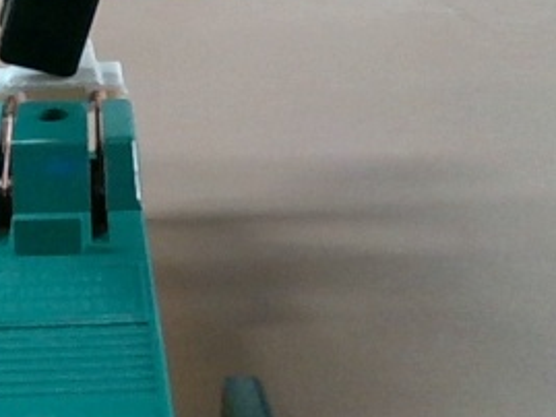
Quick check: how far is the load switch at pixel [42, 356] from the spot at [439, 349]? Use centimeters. Approximately 10.3 cm.
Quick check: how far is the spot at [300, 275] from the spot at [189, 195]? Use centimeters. Approximately 5.6 cm.
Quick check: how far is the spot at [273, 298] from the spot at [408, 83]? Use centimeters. Approximately 19.0 cm.
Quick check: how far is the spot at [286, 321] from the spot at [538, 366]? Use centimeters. Approximately 5.9 cm.
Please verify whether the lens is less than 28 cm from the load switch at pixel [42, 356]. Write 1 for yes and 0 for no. 1
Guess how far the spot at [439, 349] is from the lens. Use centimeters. Approximately 20.5 cm.
